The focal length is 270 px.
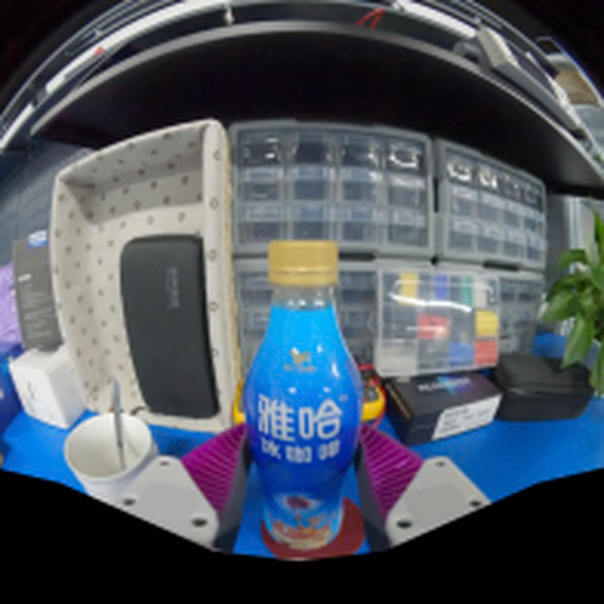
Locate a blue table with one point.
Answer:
(540, 442)

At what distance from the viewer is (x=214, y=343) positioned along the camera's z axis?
26.5 cm

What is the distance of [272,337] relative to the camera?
107mm

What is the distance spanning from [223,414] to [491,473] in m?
0.322

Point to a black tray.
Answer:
(543,386)

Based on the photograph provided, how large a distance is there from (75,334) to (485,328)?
58.2 cm

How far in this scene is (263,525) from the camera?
168 mm

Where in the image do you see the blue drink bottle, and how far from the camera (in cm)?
(303,420), 9.6 cm

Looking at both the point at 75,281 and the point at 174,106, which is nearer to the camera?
the point at 75,281

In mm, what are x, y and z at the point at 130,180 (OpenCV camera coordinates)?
(-236, -173, 289)

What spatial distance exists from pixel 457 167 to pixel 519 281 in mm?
226

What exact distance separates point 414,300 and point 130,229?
387 millimetres

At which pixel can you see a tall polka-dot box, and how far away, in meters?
(140, 269), 0.244 meters

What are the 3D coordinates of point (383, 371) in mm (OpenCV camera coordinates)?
(101, 85, 315)

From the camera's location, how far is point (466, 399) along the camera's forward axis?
263 mm

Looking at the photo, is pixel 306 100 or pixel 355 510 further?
pixel 306 100

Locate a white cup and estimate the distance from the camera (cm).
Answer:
(109, 445), 16.2 cm

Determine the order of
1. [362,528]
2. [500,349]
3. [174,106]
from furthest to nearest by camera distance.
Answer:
[500,349] > [174,106] > [362,528]

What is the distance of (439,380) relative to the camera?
0.305 m

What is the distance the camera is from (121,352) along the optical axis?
352 millimetres

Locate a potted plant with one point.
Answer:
(602, 297)

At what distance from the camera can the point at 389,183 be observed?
0.320 metres

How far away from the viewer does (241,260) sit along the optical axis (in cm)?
33.8
